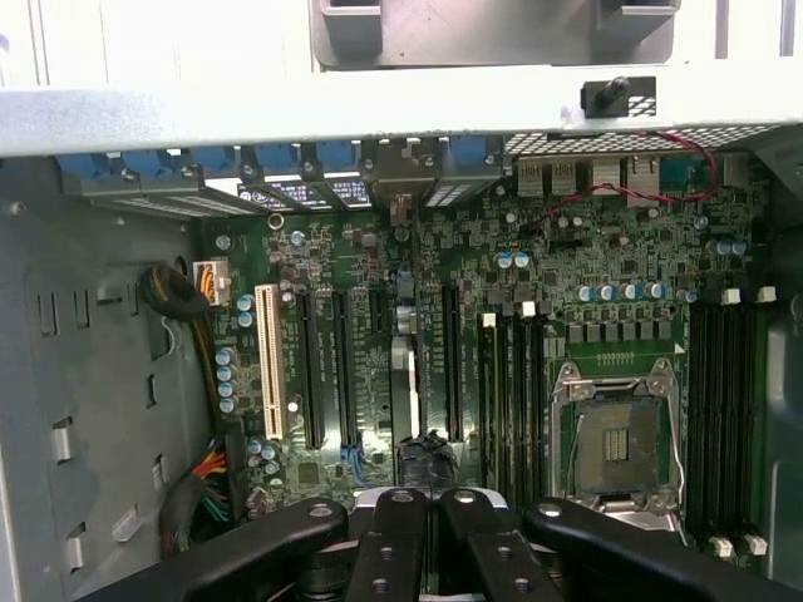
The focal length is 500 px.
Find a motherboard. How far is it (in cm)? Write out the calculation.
Pixel: (567, 350)
Edges: (215, 341), (759, 360)
Apparent size = √((759 - 215)² + (360 - 341)²) = 544 px
Physical size ≈ 31.5 cm
Depth = focal length · physical size / apparent size = 500 · 31.5 / 544 = 29.0 cm
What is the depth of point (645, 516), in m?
0.29
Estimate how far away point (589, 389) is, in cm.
28.5
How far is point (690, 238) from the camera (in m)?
0.28
